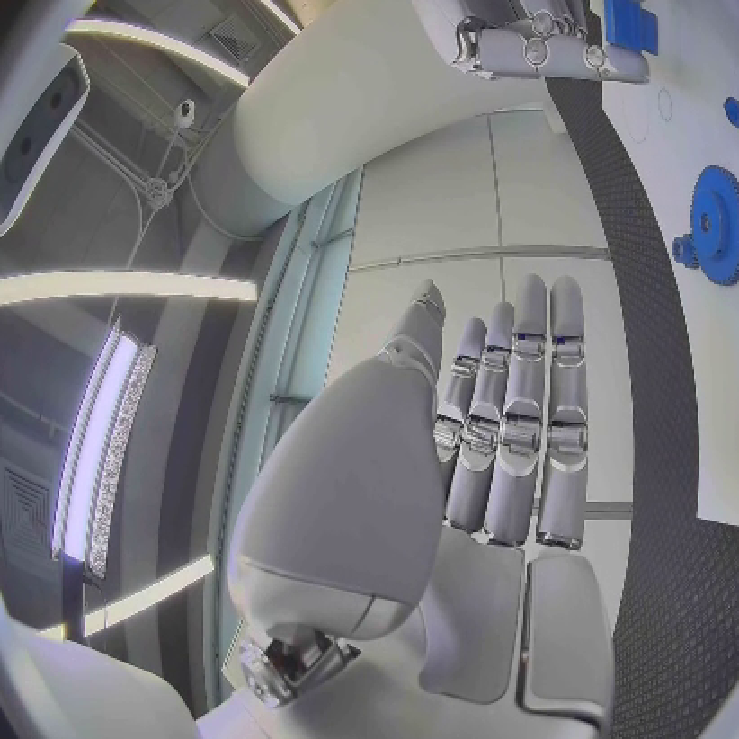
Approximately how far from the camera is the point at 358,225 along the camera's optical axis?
1.38 meters

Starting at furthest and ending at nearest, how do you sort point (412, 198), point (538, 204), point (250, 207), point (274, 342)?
1. point (274, 342)
2. point (250, 207)
3. point (412, 198)
4. point (538, 204)

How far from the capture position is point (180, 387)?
151.2cm

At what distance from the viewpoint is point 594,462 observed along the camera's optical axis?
1.828 feet

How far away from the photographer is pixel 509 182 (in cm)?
91.6

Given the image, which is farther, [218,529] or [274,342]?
[274,342]

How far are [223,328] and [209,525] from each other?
121.0 centimetres

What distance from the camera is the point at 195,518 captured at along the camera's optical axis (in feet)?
4.99

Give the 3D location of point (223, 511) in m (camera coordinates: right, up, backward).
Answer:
(-1.124, -0.840, -1.560)

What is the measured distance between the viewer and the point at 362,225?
1377mm

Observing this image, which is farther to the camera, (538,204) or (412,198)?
(412,198)

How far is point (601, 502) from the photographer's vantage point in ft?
1.68

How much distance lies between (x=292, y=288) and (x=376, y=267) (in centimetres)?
114.1

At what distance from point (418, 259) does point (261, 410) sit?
61.32 inches

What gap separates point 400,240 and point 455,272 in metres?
0.36

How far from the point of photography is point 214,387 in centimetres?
173.8

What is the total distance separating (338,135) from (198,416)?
5.868 feet

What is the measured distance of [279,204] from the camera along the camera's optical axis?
5.042ft

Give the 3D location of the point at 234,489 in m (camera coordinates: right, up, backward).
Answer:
(-1.073, -0.738, -1.677)

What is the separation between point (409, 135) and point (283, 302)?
1.44 meters

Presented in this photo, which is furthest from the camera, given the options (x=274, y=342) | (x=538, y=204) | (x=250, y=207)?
(x=274, y=342)

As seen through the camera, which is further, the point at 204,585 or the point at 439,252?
the point at 204,585

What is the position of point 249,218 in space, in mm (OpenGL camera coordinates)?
(-907, 893, -1582)
